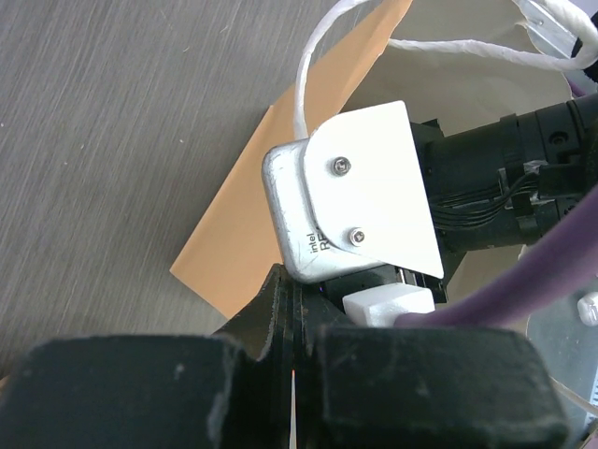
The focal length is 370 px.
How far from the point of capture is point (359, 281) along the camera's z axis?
0.10 m

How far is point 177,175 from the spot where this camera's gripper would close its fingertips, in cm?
26.9

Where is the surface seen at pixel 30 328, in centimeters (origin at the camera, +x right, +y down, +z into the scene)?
(-24.7, 9.4, 33.2)

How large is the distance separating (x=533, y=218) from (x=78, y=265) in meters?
0.37

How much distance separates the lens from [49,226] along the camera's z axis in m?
0.34

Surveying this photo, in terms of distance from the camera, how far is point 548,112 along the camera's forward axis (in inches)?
5.78

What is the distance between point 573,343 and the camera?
1.967 feet

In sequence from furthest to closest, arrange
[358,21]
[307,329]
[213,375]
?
1. [358,21]
2. [307,329]
3. [213,375]

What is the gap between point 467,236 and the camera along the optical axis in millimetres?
165

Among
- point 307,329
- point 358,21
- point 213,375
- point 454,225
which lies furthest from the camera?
point 358,21

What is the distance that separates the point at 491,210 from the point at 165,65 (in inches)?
13.63

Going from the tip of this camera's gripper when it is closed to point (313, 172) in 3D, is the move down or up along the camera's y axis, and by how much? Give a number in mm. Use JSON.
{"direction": "up", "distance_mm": 33}

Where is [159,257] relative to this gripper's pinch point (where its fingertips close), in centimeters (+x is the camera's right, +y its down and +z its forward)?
(-14.0, 1.4, 22.3)

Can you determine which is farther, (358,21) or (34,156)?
(358,21)

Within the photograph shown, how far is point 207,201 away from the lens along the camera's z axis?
0.39m

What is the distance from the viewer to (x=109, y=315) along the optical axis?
356 mm

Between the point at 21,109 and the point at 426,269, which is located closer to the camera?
the point at 426,269

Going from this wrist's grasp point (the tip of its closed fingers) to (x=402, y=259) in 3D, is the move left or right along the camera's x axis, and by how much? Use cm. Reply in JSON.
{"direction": "right", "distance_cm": 3.3}

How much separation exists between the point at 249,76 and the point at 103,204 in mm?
204

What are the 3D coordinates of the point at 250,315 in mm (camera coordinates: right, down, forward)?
(-12, 22, 91)

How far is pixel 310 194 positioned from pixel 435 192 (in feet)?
0.27

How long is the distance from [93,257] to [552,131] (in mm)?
370

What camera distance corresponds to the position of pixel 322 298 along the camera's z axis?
104mm

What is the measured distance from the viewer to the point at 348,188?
104 mm

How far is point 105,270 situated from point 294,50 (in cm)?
31.5

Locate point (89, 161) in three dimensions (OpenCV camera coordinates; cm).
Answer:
(-20.2, -6.2, 34.8)

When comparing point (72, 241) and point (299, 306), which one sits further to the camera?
point (72, 241)
